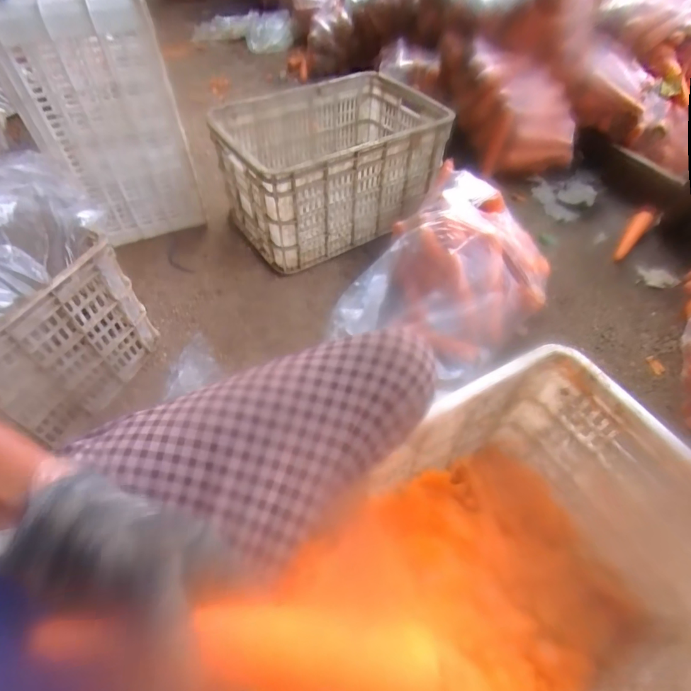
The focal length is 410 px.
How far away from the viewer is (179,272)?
1.061m

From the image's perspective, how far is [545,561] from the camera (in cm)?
60.1

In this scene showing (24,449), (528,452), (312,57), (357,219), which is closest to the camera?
(24,449)

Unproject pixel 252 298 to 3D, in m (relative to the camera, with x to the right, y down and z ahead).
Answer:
(-0.230, -0.116, 1.019)

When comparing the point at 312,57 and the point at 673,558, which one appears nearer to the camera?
the point at 673,558

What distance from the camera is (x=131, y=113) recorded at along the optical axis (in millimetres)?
983

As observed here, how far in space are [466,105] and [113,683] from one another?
1.590 meters

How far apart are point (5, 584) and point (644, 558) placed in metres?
0.684

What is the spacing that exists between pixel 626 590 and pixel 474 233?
2.137 ft

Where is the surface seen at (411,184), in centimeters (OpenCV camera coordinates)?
(17.7, -43.3, 110.6)

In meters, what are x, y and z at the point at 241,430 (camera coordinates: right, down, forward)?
(-0.079, 0.064, 0.312)

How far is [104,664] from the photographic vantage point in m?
0.254

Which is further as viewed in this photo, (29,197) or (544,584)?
(29,197)

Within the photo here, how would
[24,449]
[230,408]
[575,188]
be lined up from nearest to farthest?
[24,449] < [230,408] < [575,188]

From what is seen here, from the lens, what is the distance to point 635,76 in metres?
1.221

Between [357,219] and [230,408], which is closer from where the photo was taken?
[230,408]

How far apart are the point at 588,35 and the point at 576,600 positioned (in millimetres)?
1450

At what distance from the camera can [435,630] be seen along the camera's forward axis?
48.5cm

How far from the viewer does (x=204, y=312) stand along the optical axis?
3.244 feet

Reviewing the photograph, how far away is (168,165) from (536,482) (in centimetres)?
111.0

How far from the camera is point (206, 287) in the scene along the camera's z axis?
1043 mm

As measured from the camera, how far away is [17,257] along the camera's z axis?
64.8cm

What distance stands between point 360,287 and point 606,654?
2.251 ft
